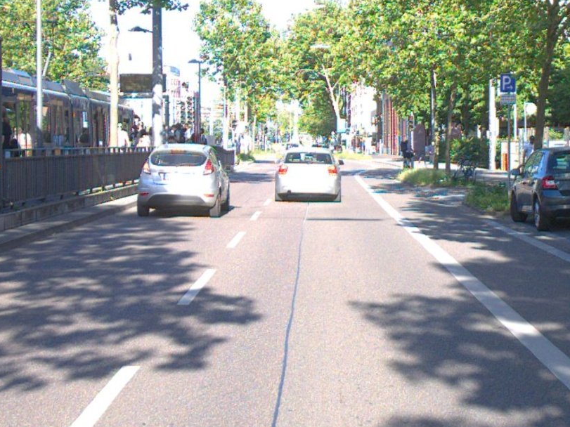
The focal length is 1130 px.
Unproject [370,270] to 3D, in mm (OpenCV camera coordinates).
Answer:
(1072, 666, 14151)

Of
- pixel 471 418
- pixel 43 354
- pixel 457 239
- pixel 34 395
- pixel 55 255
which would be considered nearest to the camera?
pixel 471 418

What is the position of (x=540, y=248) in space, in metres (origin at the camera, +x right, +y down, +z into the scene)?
(3.90, 0.51, 17.21)

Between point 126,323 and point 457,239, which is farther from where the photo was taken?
point 457,239

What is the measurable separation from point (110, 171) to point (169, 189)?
16.9 feet

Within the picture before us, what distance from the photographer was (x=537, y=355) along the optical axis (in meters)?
8.60

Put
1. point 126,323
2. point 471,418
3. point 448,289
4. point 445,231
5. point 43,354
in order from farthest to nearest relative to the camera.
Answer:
point 445,231 → point 448,289 → point 126,323 → point 43,354 → point 471,418

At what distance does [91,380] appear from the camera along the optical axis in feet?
24.7

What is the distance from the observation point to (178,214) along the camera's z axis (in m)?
24.4

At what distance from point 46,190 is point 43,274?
7670 mm

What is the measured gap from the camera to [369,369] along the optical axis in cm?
803

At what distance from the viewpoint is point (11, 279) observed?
1268 cm

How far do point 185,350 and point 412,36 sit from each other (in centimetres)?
4418

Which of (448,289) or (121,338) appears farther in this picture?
(448,289)

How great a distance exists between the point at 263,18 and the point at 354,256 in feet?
205

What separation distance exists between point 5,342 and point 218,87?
187 ft

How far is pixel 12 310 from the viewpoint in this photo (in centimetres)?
1046

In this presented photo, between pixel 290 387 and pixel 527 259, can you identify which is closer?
pixel 290 387

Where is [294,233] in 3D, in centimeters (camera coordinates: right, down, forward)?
(18, 32, 1984)

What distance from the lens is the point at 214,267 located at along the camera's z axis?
561 inches

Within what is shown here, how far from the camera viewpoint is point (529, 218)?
23863mm

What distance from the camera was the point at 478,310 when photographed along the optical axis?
35.4 feet

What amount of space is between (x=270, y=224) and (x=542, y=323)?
39.0ft
